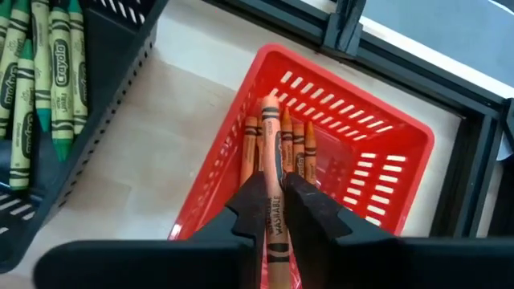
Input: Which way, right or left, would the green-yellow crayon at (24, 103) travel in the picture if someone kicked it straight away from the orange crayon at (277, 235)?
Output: Left.
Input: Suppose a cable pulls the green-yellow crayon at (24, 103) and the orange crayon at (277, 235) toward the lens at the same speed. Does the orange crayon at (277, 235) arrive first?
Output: Yes.
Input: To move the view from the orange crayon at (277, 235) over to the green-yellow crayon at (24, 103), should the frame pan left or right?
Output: Left.
